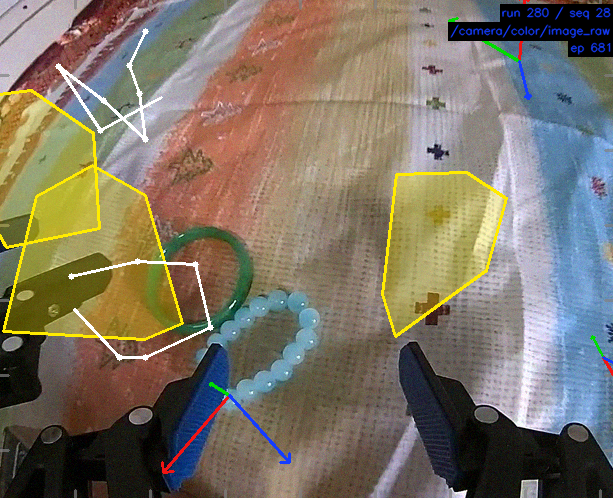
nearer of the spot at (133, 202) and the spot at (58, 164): spot at (133, 202)
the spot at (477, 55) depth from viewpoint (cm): 27.6
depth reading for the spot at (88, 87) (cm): 40.2
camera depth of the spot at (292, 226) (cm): 21.1
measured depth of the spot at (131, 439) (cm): 6.2
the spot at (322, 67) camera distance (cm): 29.1
